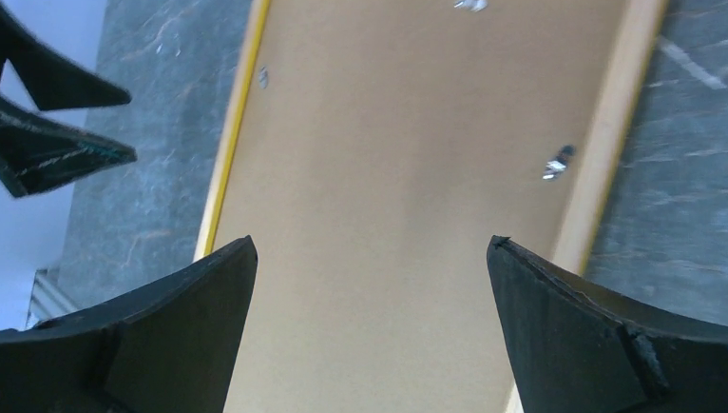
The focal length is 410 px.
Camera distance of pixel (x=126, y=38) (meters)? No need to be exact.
Roughly 0.58 meters from the viewpoint.
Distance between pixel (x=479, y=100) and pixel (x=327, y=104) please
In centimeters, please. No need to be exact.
roughly 14 centimeters
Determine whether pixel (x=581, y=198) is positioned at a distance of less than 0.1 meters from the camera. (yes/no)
No.
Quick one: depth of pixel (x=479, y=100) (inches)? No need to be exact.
Close to 11 inches.
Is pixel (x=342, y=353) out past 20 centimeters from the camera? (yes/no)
Yes.
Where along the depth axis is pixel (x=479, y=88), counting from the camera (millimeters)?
Roughly 275 millimeters.
